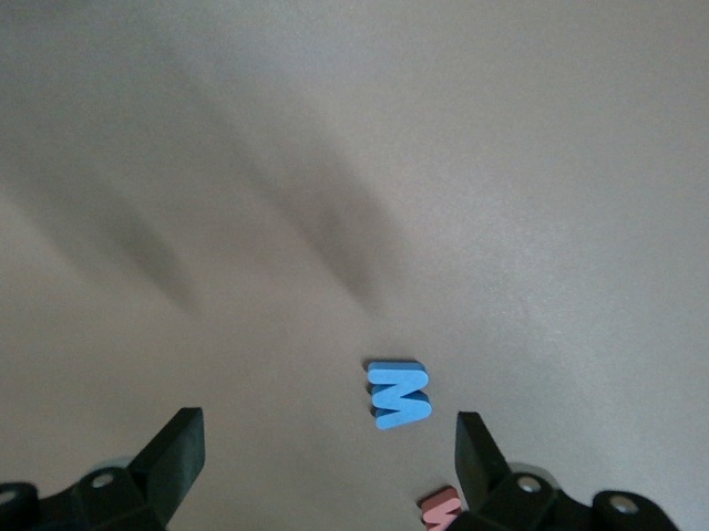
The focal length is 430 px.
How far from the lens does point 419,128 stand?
19.4cm

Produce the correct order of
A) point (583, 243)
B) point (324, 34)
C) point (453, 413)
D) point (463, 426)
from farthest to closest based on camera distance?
1. point (453, 413)
2. point (583, 243)
3. point (324, 34)
4. point (463, 426)

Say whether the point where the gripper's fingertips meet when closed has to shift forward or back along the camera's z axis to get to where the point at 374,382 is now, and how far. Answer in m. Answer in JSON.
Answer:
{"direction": "forward", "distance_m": 0.062}

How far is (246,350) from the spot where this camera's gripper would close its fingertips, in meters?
0.08

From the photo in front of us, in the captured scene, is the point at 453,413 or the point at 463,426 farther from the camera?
the point at 453,413

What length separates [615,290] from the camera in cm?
21.8

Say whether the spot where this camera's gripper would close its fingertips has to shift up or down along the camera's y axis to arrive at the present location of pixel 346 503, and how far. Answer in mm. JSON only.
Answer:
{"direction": "down", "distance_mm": 81}

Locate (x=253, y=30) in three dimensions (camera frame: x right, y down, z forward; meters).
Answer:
(-0.045, -0.102, 0.181)

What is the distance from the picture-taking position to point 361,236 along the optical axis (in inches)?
8.23

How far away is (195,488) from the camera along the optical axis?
0.26 metres

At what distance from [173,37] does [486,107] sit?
0.457ft

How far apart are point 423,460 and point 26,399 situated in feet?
0.75

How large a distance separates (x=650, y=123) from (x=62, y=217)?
27.9cm

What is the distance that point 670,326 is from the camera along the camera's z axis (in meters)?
0.22

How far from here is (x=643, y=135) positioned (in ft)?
0.64

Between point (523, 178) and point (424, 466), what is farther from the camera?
point (424, 466)

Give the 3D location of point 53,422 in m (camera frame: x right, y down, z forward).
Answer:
(-0.174, 0.087, 0.243)

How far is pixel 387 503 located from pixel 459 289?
144 millimetres

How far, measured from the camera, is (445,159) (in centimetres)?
19.8

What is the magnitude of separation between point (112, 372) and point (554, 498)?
224 mm

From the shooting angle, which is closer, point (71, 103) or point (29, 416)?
point (71, 103)

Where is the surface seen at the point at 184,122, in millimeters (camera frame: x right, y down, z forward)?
(-78, -67, 193)

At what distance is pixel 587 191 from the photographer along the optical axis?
0.20m

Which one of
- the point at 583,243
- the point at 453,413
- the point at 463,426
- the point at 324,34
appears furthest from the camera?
the point at 453,413

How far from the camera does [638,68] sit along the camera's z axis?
0.610 ft

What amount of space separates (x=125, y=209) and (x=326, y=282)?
103 mm

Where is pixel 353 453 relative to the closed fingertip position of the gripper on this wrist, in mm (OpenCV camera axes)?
(8, 44, 85)
